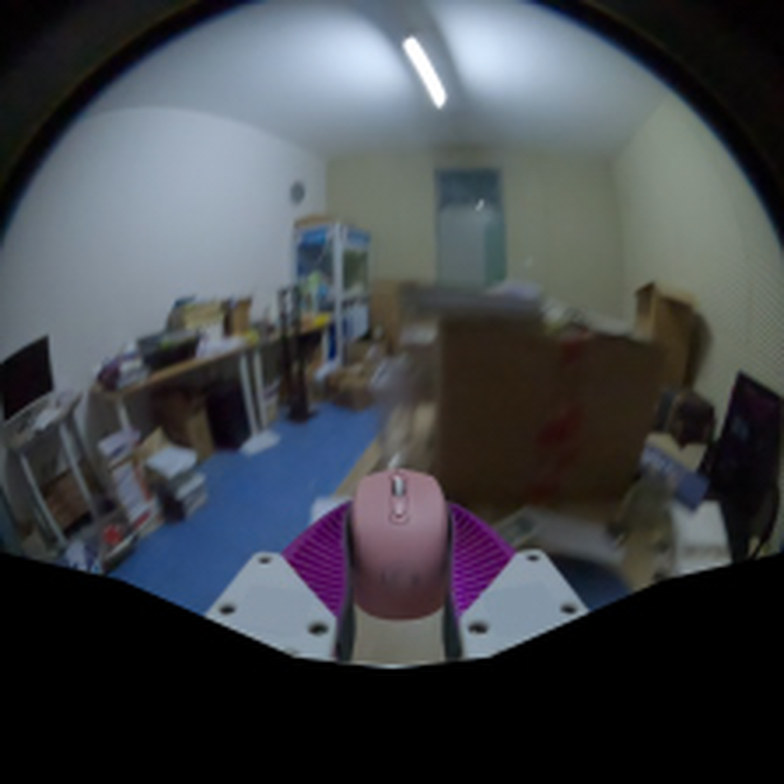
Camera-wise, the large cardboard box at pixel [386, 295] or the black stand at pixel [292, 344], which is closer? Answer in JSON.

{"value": "black stand"}

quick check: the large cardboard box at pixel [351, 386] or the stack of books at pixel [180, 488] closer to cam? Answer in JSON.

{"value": "stack of books"}

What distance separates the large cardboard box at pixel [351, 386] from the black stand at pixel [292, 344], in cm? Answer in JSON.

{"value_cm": 68.4}

